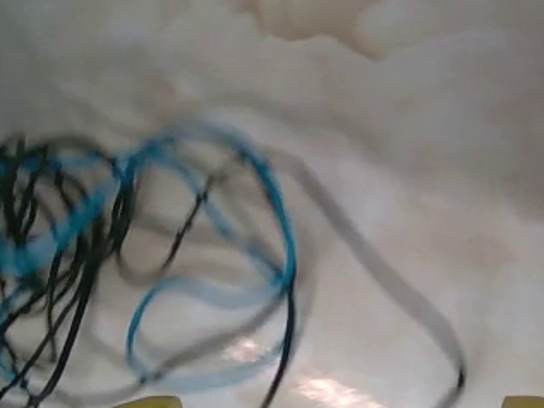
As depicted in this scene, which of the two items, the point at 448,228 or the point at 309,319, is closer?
the point at 448,228

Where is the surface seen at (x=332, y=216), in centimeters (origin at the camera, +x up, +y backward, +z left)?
(-0.3, -18.2, -1.6)

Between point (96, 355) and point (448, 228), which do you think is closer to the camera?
point (448, 228)

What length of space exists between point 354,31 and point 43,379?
0.508ft

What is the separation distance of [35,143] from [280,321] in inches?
4.10

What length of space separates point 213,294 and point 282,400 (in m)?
0.036

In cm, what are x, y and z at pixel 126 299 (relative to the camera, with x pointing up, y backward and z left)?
(-3.0, -21.7, 4.5)

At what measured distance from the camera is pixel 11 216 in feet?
0.776

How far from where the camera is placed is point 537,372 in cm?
16.0

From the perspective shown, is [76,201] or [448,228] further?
[76,201]

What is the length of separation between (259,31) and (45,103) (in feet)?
0.270

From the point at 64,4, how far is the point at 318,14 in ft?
0.296

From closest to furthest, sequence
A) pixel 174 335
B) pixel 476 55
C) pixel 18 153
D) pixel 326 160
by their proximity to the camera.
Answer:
pixel 476 55, pixel 326 160, pixel 174 335, pixel 18 153

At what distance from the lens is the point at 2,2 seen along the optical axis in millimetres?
234

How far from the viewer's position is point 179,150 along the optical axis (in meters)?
0.204

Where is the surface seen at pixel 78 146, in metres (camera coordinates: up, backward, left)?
(0.019, -0.223, 0.062)

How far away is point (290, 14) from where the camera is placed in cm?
18.4

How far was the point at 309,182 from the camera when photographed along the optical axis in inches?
7.28

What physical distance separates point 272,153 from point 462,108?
0.179 feet

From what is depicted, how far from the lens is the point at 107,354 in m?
0.223

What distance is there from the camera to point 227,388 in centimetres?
20.2

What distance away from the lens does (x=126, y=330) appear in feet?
0.716

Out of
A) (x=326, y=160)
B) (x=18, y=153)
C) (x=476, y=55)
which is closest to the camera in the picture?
(x=476, y=55)
